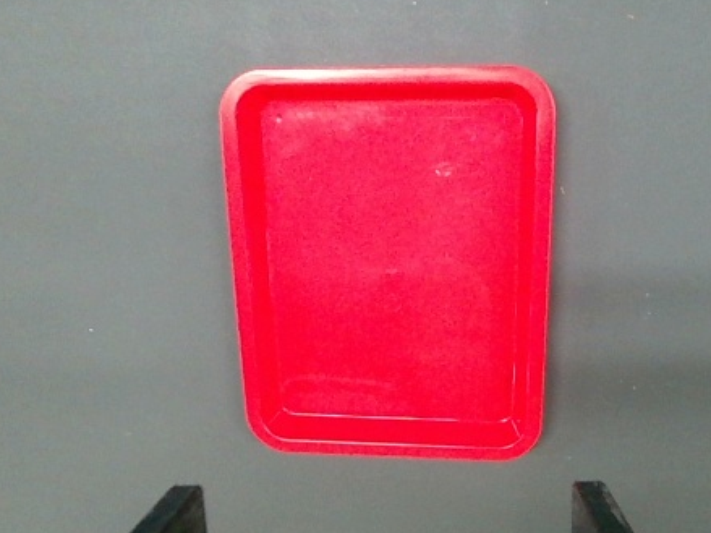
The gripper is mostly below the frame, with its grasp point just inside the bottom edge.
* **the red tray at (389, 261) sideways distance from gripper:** Left by 1.0 in
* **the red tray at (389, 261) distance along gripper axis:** 15.4 in
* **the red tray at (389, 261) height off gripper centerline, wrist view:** Up by 2.0 in
